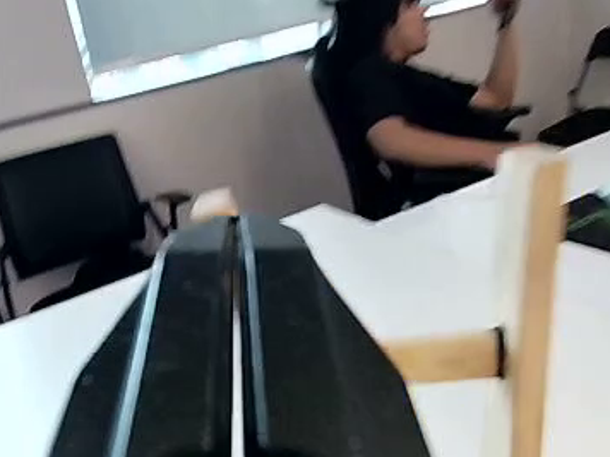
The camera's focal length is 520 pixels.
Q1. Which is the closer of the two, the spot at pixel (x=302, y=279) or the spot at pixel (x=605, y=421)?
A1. Should be the spot at pixel (x=302, y=279).

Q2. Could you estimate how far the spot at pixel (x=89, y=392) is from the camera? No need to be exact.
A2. 2 inches from the camera.

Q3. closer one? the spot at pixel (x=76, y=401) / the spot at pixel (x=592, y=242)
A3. The closer one is the spot at pixel (x=76, y=401).

